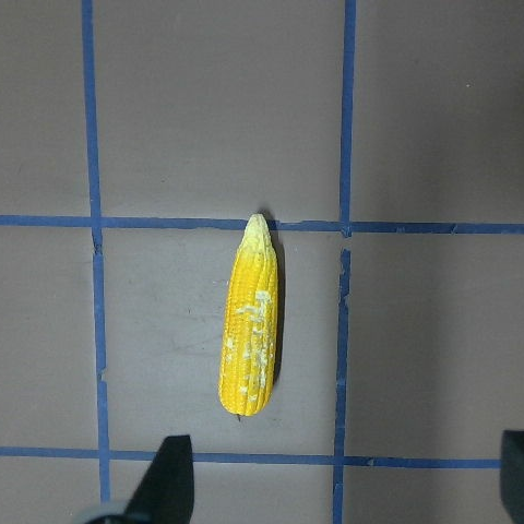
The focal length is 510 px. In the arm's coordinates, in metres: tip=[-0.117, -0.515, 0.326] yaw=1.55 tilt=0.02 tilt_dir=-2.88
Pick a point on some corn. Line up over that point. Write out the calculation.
Corn: at (246, 382)
Spot straight below the gripper: (321, 292)
Offset right in the picture ≈ -0.069 m
Offset up in the picture ≈ -0.074 m
Picture right, in the arm's axes = (cos(yaw), sin(yaw)) = (cos(1.55), sin(1.55)) = (0.021, 1.000)
Picture up, in the arm's axes = (-sin(yaw), cos(yaw)) = (-1.000, 0.021)
Move = offset right · picture right + offset up · picture up = -0.069 · (0.021, 1.000) + (-0.074) · (-1.000, 0.021) = (0.073, -0.071) m
Goal = tip + move = (-0.117, -0.515) + (0.073, -0.071) = (-0.044, -0.586) m
Length of the move = √(0.073² + (-0.071)²) = 0.102 m
Lined up before moving (within 0.02 m)? 0.102 ≥ 0.02, so no
